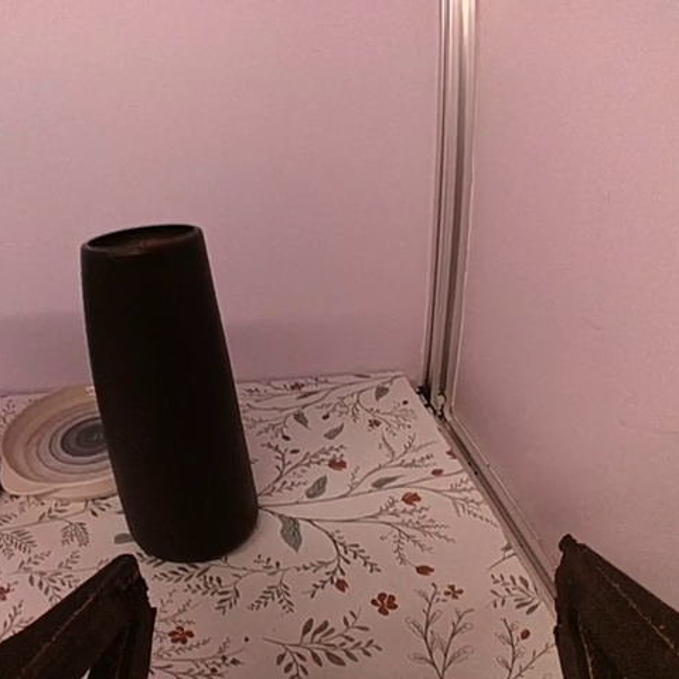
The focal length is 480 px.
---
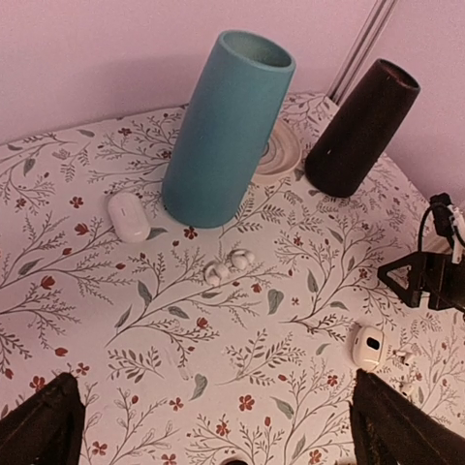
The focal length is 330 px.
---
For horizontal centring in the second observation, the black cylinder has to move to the left.
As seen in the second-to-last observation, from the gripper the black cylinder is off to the left.
